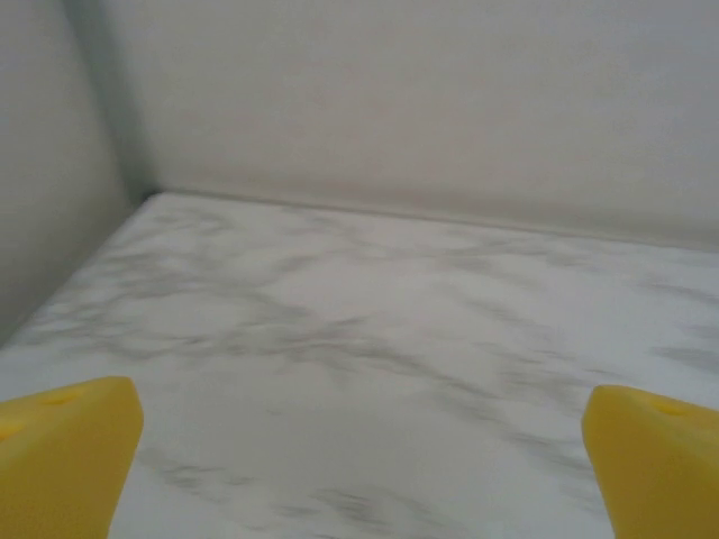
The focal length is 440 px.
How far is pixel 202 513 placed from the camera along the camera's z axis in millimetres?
270

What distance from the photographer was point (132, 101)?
0.53m

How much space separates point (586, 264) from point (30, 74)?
1.948 ft

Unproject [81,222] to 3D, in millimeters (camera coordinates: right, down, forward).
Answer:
(-315, -51, 496)

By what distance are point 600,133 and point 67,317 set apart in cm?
55.4

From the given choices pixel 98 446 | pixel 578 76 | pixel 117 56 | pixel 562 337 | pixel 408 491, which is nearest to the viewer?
pixel 98 446

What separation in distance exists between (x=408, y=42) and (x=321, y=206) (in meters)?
0.22

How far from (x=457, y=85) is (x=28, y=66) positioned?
16.51 inches

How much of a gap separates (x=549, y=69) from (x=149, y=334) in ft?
1.48

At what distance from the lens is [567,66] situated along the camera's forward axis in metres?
0.42

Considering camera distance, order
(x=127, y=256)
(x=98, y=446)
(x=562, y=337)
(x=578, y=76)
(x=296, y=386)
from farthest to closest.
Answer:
(x=127, y=256) → (x=578, y=76) → (x=562, y=337) → (x=296, y=386) → (x=98, y=446)

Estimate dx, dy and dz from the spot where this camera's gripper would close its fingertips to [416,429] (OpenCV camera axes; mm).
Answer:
(41, 88, 223)

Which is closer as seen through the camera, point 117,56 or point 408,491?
point 408,491

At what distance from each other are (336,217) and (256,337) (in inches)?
7.93

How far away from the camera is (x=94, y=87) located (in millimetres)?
492

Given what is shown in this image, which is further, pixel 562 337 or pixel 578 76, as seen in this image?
pixel 578 76

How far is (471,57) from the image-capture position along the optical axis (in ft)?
1.43

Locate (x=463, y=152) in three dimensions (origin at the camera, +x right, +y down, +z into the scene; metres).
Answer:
(0.120, -0.132, 0.501)

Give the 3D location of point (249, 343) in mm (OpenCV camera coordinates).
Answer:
(-93, 65, 377)

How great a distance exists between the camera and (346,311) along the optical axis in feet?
1.34

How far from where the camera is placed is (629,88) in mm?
427

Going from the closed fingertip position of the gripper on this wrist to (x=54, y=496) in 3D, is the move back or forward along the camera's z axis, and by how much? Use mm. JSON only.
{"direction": "back", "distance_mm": 25}

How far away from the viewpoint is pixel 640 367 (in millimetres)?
367

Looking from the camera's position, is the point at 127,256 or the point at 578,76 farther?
the point at 127,256

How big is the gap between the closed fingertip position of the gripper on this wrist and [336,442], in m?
0.23

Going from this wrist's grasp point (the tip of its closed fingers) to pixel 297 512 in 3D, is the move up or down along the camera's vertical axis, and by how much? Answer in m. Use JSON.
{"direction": "down", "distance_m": 0.123}

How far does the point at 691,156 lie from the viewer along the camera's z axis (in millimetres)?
459
